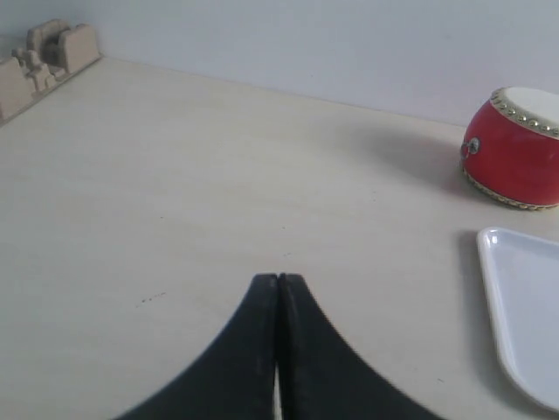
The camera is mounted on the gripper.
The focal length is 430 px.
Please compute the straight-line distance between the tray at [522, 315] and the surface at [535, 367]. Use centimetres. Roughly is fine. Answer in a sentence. I'd say 5 cm.
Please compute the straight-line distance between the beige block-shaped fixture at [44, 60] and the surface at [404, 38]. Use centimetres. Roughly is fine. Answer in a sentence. I'd say 50 cm.
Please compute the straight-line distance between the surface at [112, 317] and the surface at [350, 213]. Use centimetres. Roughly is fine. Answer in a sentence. I'd say 25 cm.
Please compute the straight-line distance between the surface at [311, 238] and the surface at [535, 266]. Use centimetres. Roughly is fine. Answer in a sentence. I'd say 22 cm.
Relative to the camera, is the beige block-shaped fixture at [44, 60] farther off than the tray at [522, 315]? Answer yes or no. Yes.
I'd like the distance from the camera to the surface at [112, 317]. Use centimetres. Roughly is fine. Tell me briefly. Depth: 31 cm.
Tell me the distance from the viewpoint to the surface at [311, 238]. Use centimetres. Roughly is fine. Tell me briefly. Roughly 40 cm.
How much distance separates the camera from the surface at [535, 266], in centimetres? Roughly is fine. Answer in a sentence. The surface at [535, 266] sits about 42 cm away.
